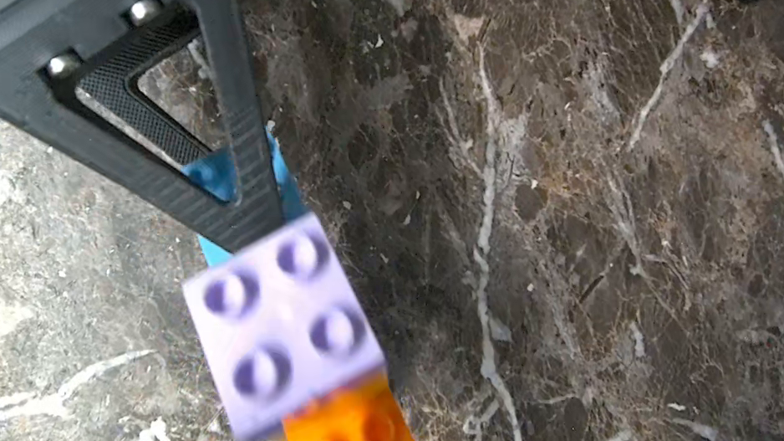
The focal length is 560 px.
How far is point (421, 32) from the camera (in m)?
0.275
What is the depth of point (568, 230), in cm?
27.4
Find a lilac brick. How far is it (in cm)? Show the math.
Pixel: (277, 316)
Endpoints: (238, 253), (312, 400)
Apparent size = √((312 - 238)² + (400 - 253)²) = 165 px
Real size ≈ 3.9 cm
Distance = focal length × real size / apparent size = 560 × 3.9 / 165 = 13.2 cm
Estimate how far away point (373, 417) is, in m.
0.144
